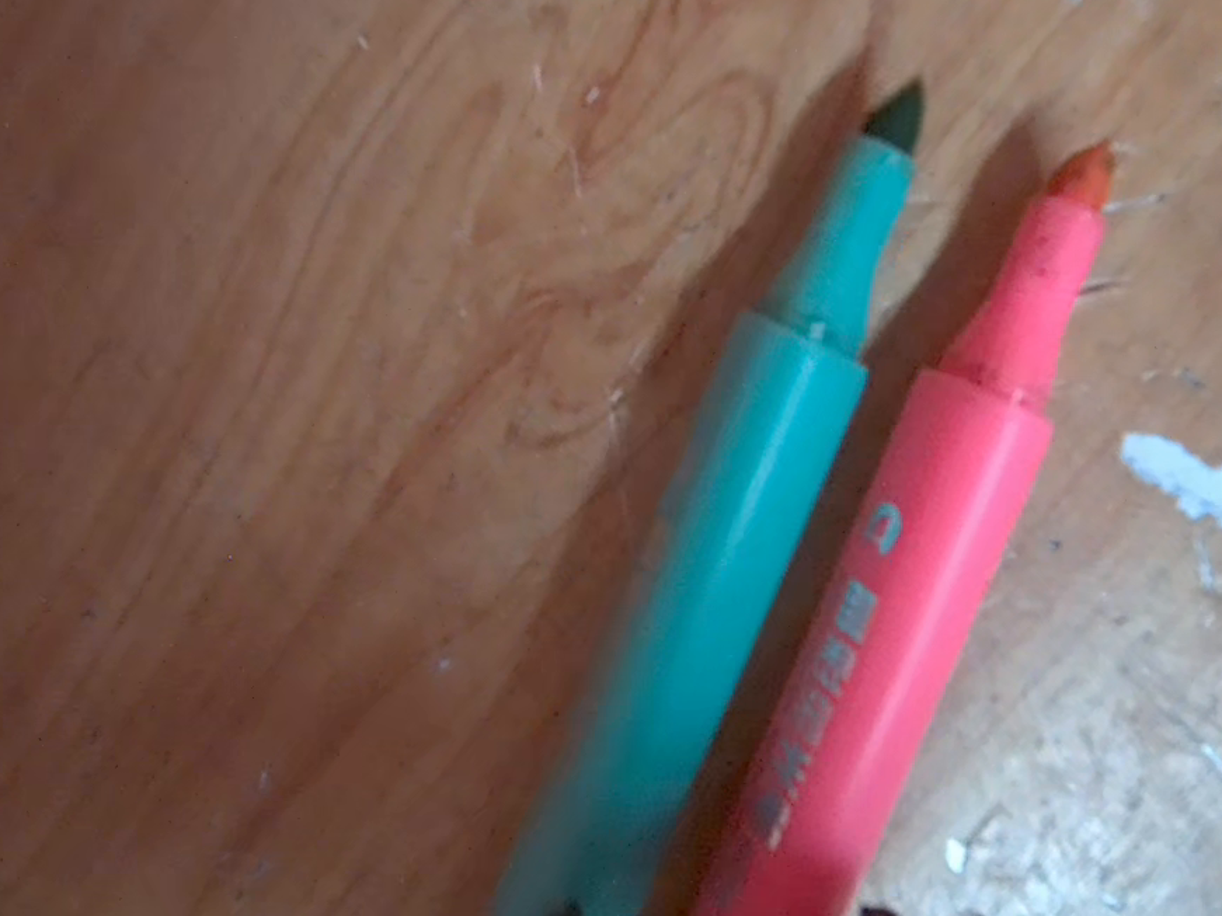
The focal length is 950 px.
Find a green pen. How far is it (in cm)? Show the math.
Pixel: (728, 547)
Edge pixels: (628, 605), (749, 656)
Span in pixels = √((749 - 628)² + (656 - 605)²) = 131 px
Real span ≈ 1.4 cm
Depth = focal length · real span / span in pixels = 950 · 1.4 / 131 = 10.2 cm
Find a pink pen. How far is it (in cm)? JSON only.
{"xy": [871, 640], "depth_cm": 9.8}
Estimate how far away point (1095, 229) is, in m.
0.095
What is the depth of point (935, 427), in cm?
9.6
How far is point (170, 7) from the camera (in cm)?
10.5
